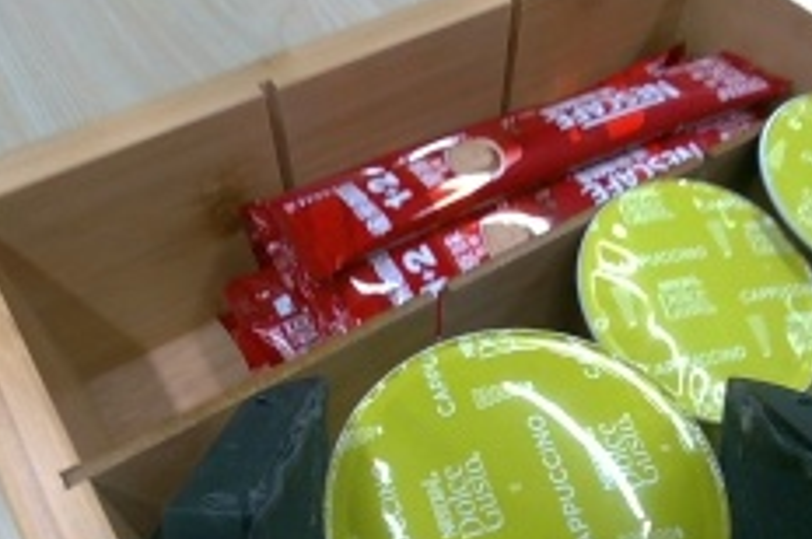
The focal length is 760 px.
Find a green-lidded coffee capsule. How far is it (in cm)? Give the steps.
Pixel: (523, 477)
Edge pixels: (327, 523), (726, 523)
Size in pixels = 726 − 327 = 399 px
Actual size ≈ 4.4 cm
Distance from the camera = focal length × actual size ÷ size in pixels = 760 × 4.4 ÷ 399 = 8.4 cm
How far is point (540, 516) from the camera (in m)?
0.082
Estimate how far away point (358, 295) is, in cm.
17.3
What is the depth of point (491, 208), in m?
0.183
